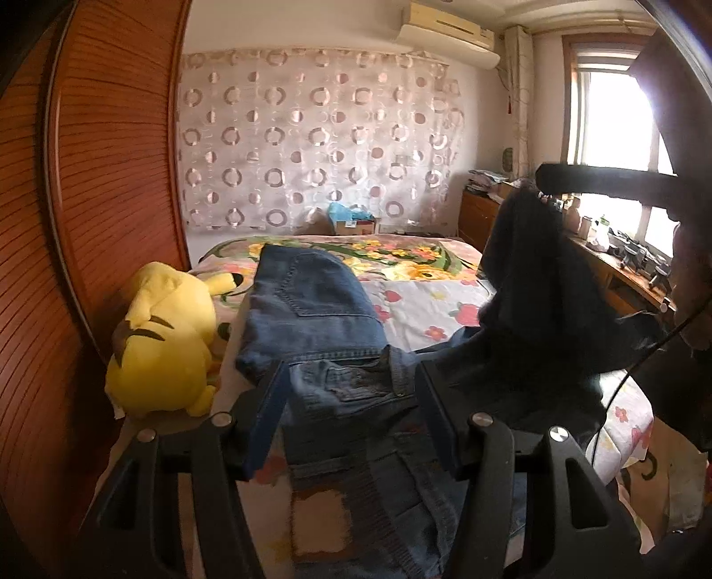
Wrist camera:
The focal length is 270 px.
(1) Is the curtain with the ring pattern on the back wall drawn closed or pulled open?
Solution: It is drawn closed.
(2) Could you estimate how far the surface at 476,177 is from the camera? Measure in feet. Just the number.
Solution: 6.6
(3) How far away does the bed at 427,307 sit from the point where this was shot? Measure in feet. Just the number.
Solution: 1.5
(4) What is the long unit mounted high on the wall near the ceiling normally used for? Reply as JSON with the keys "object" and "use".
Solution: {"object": "air conditioner", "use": "cooling or heating the air in a room"}
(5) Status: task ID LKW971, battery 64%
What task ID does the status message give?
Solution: The task ID is LKW971.
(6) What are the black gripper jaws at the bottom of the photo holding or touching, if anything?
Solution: They are over the denim garment on the bed, but it isn't clear whether they are gripping it.
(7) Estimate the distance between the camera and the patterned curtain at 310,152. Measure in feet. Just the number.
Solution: 5.8
